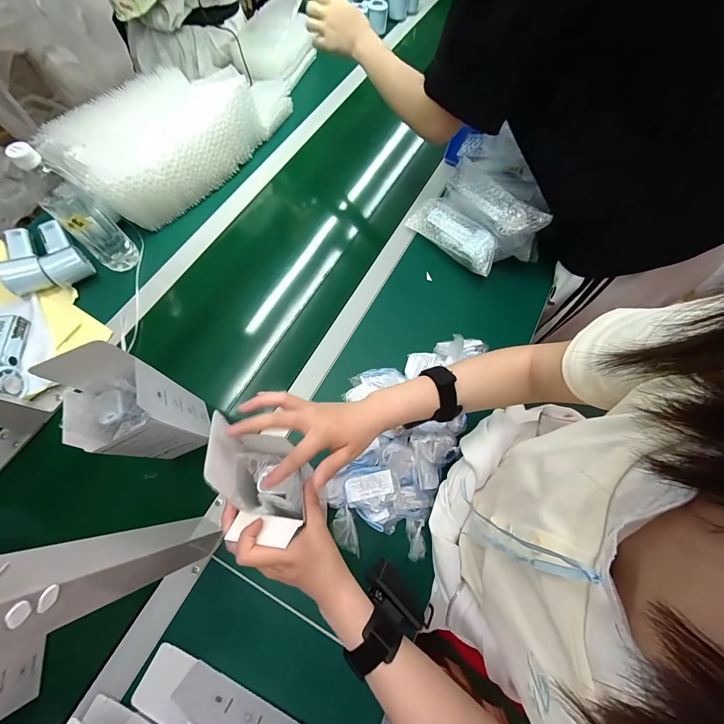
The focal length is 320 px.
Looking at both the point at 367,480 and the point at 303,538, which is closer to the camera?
the point at 303,538

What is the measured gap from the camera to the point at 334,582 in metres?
0.311

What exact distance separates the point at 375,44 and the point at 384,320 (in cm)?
48.4

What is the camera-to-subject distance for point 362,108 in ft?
2.592

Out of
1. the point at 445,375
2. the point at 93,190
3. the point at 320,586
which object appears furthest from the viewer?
the point at 93,190

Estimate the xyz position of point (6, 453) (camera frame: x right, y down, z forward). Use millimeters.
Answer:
(-547, 140, 499)

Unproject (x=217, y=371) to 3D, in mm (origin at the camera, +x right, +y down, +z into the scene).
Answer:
(-536, 37, 1203)

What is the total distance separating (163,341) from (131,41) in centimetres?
74.4

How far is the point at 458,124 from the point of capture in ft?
1.621

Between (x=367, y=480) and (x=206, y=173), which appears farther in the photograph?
(x=206, y=173)

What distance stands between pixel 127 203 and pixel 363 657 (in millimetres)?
755

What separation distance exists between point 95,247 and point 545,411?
0.752 meters

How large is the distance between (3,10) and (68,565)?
143.7 cm

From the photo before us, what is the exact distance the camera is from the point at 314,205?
3.598 ft

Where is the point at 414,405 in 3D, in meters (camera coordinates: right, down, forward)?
(0.059, 0.048, 0.362)

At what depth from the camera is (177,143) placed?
599mm

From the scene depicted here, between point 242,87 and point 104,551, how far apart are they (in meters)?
0.798

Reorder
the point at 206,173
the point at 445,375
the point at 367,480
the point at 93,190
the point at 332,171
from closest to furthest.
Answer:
the point at 445,375 → the point at 367,480 → the point at 93,190 → the point at 206,173 → the point at 332,171

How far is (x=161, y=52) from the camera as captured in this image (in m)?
0.730

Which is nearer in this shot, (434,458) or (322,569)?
(322,569)

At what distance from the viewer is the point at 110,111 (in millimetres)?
589

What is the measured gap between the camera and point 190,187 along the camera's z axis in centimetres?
65.4

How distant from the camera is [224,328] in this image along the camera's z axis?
1161 mm
